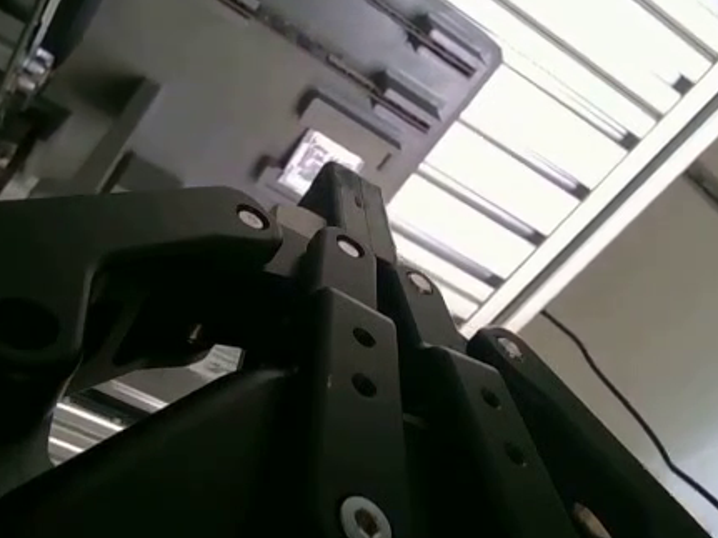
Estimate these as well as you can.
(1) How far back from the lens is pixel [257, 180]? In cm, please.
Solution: 36.2 centimetres
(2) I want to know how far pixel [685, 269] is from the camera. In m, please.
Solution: 0.875 metres
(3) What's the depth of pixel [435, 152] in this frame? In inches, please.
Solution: 14.8 inches
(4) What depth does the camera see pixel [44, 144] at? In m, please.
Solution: 0.318 metres
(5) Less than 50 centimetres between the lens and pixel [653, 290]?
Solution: No
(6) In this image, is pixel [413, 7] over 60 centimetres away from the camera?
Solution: No
